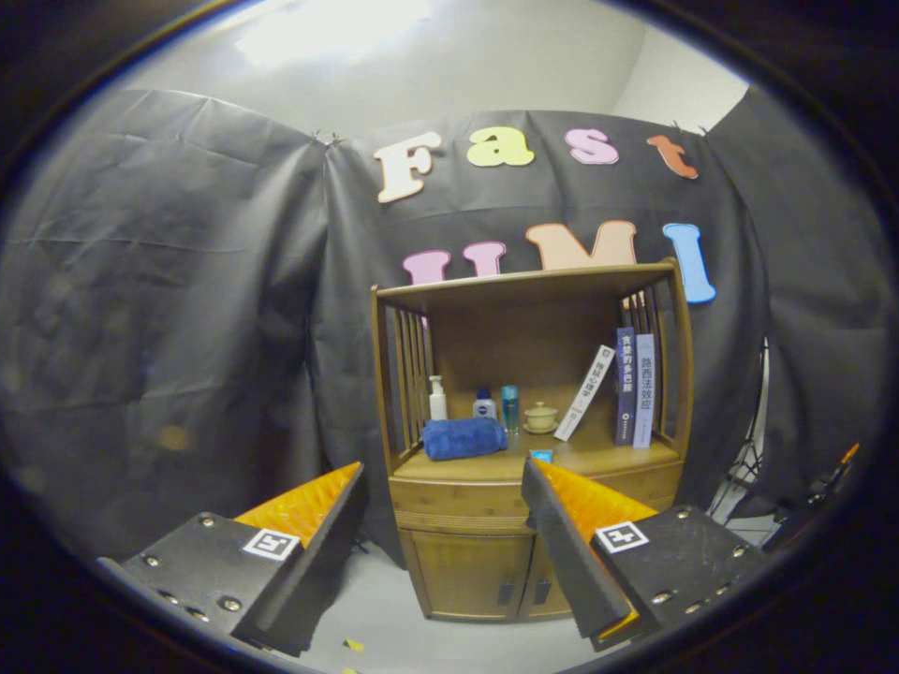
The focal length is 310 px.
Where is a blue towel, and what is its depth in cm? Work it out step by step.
Location: (458, 438)
Edges: (423, 441), (506, 436)
Size in the image = sqrt((506 - 423)^2 + (441 - 436)^2) = 83 px
Real size ≈ 17.4 cm
Distance from the camera = focal length * real size / size in the image = 310 * 17.4 / 83 = 65.0 cm
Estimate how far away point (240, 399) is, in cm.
61.2
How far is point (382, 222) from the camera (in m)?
0.983
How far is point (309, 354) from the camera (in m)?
0.882
